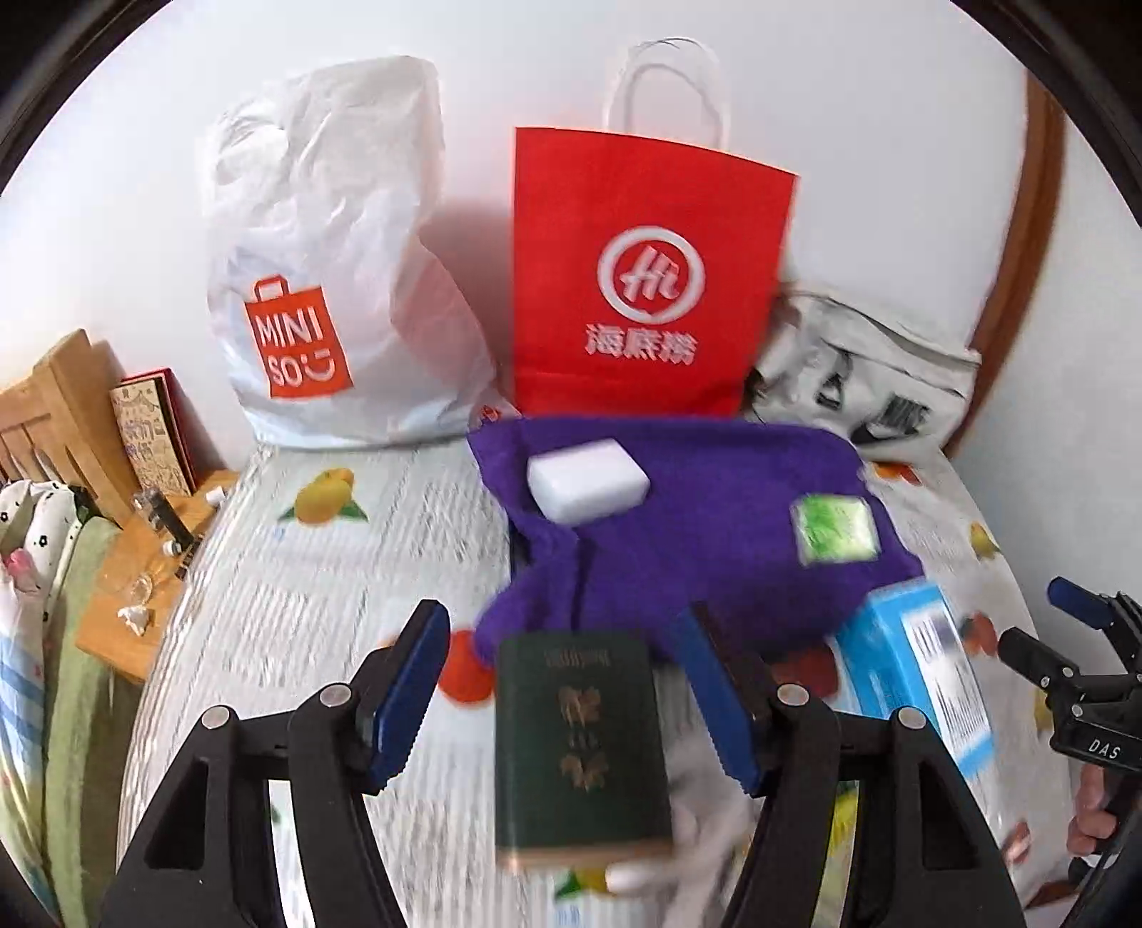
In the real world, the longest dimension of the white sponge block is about 8.7 cm.
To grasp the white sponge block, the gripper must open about 5.8 cm.
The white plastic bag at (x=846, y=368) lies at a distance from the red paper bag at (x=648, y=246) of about 24.4 cm.
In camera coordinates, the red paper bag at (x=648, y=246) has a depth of 30.2 cm.
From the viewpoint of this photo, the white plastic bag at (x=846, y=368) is 37.1 cm away.
